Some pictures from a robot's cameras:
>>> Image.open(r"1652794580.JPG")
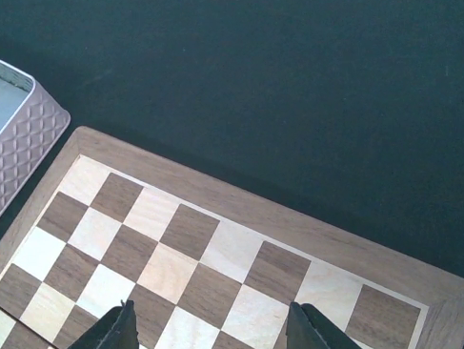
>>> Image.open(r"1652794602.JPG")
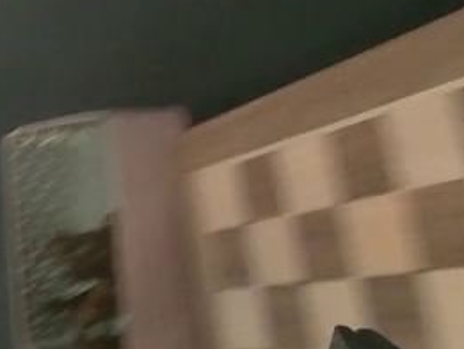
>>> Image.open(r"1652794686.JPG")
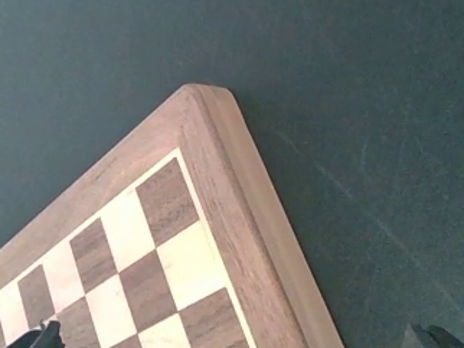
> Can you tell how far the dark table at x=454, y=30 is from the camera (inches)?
7.6
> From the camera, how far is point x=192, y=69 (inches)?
10.6
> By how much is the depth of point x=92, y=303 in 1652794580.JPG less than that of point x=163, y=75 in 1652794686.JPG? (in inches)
2.2
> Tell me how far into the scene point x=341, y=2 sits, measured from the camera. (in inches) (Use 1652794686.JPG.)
8.6
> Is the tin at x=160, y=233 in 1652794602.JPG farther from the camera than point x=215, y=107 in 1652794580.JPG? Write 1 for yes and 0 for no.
1
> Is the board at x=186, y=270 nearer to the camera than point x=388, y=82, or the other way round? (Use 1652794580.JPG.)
board at x=186, y=270
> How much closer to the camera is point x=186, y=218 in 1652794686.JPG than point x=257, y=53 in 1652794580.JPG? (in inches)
3.4
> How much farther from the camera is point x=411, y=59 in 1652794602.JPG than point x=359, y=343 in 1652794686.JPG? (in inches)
1.9
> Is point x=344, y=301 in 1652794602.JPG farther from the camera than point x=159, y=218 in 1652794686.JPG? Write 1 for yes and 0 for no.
1
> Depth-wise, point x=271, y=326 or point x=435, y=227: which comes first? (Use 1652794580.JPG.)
point x=271, y=326
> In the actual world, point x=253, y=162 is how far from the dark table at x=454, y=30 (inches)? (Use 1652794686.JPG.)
3.6
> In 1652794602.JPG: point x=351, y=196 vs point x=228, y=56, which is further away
point x=228, y=56
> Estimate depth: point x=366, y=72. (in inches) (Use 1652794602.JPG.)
11.1
